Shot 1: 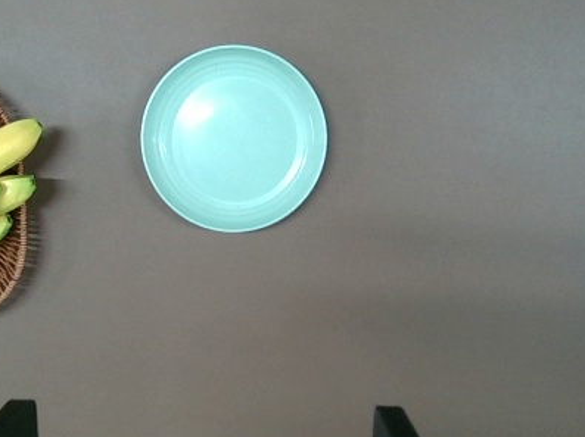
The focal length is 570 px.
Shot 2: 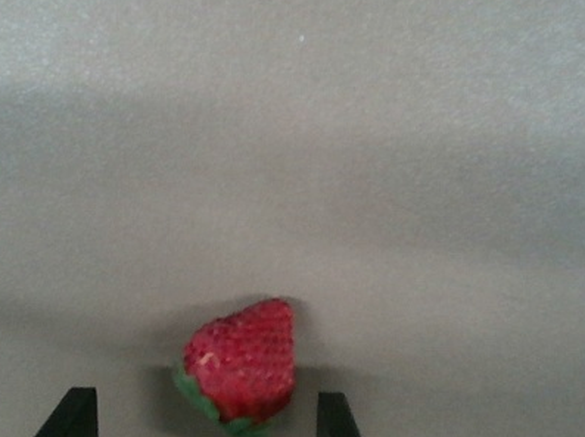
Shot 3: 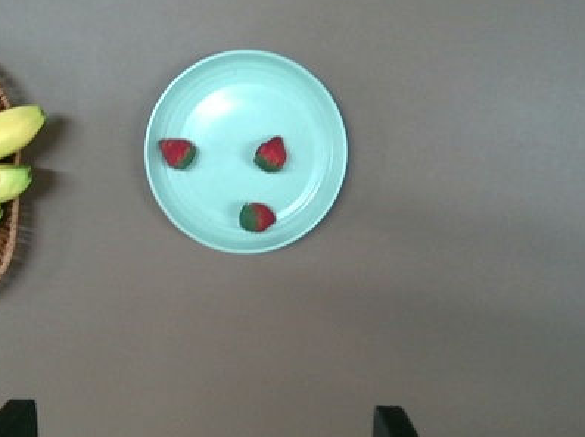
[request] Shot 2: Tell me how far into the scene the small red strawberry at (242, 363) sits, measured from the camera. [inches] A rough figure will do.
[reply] 6 inches or so.
